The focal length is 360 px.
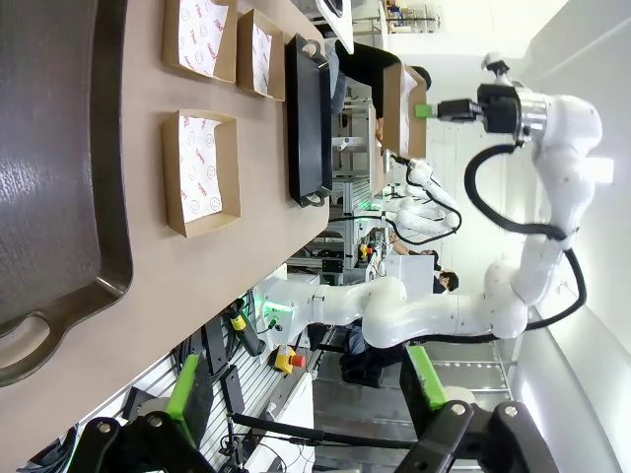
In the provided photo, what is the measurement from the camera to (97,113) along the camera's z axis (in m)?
0.265

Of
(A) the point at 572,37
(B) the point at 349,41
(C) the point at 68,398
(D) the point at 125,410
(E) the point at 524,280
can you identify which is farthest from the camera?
(A) the point at 572,37

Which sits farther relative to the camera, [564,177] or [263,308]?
[263,308]

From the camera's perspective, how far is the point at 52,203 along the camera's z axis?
9.23 inches

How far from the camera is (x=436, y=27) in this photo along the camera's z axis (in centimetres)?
371.7

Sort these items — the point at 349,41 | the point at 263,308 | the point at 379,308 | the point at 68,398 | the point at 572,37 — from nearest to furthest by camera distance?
the point at 68,398 < the point at 379,308 < the point at 263,308 < the point at 349,41 < the point at 572,37

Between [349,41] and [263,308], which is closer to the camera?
[263,308]

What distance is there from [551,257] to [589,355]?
246.1cm

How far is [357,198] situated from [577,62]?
7.740ft

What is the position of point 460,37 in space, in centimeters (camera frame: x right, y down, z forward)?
(174.7, -242.7, 352.9)

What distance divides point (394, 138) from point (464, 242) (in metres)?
4.459

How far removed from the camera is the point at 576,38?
2.107 metres

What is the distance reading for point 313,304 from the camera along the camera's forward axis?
97.0cm

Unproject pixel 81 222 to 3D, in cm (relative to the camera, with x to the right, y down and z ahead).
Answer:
(-20.6, -1.6, 26.7)

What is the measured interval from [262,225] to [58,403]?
1.529 ft

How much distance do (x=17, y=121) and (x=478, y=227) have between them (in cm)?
486.3

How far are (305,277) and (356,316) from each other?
1538mm

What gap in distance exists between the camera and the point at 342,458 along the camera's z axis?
110.50 inches

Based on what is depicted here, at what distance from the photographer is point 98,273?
0.288 metres

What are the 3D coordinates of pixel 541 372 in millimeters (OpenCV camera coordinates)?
(2383, 1389, 3028)

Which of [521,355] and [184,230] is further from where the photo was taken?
[521,355]

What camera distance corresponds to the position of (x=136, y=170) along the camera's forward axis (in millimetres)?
335

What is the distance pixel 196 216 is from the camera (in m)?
0.449
